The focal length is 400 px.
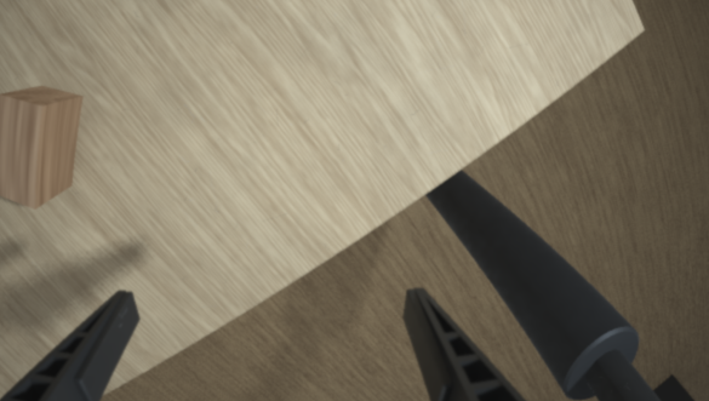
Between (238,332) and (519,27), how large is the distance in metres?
1.418

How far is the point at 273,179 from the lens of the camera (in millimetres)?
229

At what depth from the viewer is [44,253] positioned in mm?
228

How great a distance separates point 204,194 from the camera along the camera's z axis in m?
0.227

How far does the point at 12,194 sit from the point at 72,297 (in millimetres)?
110

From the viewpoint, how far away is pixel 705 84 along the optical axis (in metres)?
1.232

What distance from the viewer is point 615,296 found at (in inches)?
60.57

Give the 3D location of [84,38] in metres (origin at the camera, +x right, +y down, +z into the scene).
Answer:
(-0.158, -0.099, 0.184)

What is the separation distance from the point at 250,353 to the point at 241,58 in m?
1.432

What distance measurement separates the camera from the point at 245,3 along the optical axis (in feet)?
0.630

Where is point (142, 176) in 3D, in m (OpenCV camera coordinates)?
(-0.129, -0.015, 0.219)

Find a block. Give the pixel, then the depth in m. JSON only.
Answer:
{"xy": [35, 144], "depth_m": 0.161}

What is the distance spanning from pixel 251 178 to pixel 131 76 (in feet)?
0.312

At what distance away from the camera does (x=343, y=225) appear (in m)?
0.244

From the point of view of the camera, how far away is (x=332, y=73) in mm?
211

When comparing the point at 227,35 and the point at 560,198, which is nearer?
the point at 227,35
